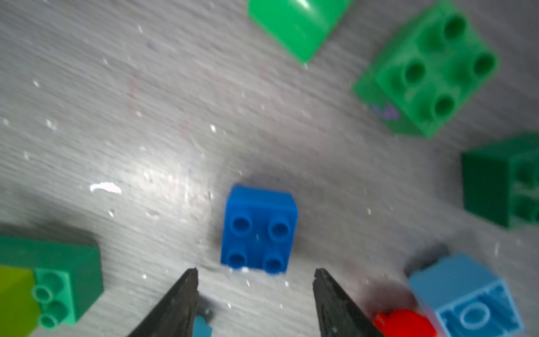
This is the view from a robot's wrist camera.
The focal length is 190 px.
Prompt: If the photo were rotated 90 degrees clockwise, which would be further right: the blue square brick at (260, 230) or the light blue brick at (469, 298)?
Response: the blue square brick

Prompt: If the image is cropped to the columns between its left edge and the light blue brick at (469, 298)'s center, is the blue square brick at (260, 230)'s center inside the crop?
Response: yes

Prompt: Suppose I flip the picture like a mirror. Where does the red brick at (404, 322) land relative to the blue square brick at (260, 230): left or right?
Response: left

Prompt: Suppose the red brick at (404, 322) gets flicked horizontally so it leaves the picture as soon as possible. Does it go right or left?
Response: right

